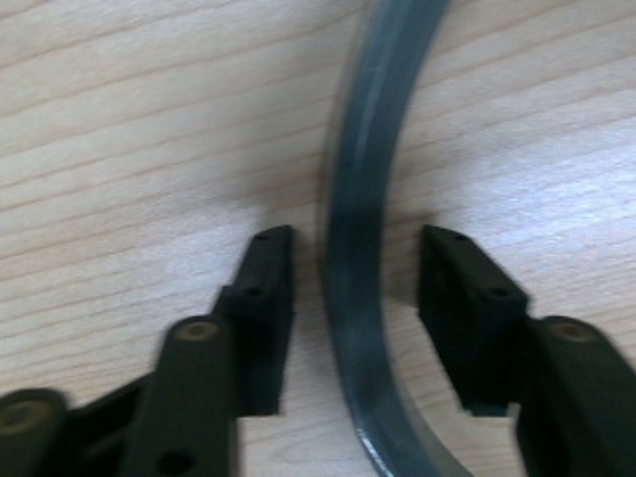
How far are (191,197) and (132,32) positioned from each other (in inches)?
1.46

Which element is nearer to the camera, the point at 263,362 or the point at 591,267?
the point at 263,362

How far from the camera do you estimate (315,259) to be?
0.321 ft

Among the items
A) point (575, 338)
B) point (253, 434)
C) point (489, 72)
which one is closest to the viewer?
point (575, 338)

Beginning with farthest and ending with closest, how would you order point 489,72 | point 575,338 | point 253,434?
point 253,434 > point 489,72 > point 575,338

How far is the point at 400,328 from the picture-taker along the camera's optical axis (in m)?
0.113

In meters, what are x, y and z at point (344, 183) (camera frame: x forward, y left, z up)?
(0.083, -0.005, 0.010)

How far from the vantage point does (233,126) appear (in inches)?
3.83

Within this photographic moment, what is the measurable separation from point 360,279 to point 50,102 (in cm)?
7.9

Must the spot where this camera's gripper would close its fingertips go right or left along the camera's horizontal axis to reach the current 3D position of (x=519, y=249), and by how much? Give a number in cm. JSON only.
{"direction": "right", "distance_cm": 4.1}

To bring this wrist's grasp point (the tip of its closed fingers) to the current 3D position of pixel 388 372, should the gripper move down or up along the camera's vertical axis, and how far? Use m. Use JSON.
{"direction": "down", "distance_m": 0.021}

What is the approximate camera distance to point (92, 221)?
4.12 inches

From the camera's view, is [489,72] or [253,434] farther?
[253,434]

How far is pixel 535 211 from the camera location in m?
0.104

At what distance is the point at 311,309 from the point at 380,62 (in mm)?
62

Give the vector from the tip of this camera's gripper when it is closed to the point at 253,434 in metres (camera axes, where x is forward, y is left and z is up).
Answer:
(0.013, 0.028, -0.050)

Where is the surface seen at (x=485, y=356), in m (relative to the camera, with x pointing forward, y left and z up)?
(0.071, -0.028, -0.020)

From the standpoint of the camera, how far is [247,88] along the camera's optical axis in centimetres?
9.5

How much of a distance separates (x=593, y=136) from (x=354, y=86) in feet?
0.193

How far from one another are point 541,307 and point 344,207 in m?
0.065

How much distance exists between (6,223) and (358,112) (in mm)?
90

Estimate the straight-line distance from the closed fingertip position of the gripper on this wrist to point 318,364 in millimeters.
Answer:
29

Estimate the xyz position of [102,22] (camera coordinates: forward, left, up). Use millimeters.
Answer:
(90, 45, 46)

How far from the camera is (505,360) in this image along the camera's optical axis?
72 mm

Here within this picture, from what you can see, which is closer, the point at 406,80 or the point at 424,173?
the point at 406,80

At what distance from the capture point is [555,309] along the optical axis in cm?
11.3

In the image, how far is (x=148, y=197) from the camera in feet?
0.337
